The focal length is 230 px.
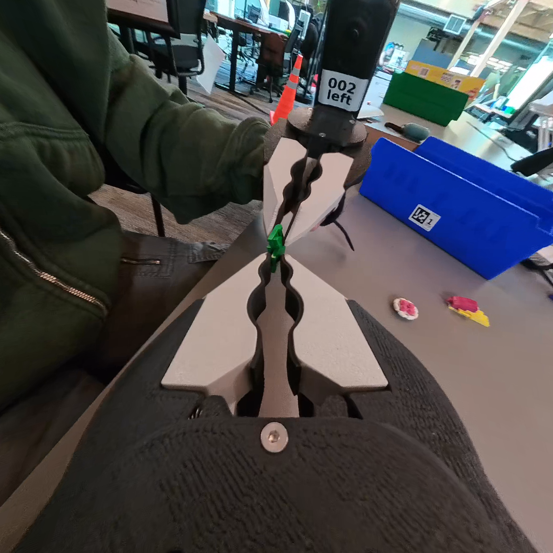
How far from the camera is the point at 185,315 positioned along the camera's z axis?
8.8cm

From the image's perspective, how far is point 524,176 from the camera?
0.564 meters

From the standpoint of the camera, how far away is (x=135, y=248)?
0.356 meters

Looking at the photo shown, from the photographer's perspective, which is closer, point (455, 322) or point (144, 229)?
point (455, 322)

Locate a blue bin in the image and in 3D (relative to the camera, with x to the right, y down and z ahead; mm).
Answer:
(463, 206), at (275, -102, 340)

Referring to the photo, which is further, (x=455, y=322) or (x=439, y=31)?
(x=439, y=31)

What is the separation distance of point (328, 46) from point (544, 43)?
7.331 m

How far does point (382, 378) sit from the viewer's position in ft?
0.216

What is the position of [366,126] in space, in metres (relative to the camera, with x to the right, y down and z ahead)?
(0.207, -0.345, 0.533)

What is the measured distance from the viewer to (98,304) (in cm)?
24.8

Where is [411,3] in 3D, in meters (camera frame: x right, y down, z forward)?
(2.474, -5.009, 4.263)

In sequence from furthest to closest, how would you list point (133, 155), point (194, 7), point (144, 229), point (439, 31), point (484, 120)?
1. point (439, 31)
2. point (484, 120)
3. point (194, 7)
4. point (144, 229)
5. point (133, 155)

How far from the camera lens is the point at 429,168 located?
0.353 meters

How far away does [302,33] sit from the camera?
145.61 inches

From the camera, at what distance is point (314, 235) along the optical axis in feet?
1.095

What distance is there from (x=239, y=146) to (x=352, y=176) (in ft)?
0.560

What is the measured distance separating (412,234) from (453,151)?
0.238m

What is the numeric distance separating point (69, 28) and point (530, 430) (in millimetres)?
527
